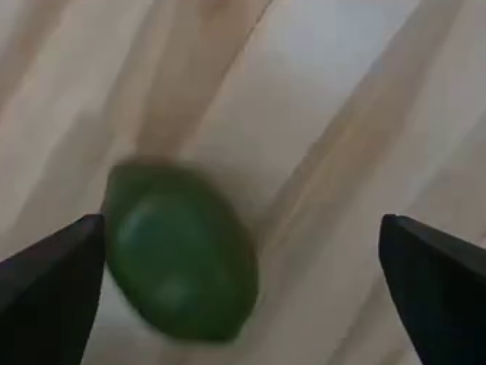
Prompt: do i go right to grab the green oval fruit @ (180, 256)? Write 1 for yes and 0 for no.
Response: 0

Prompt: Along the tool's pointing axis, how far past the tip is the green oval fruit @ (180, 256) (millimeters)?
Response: ~36 millimeters

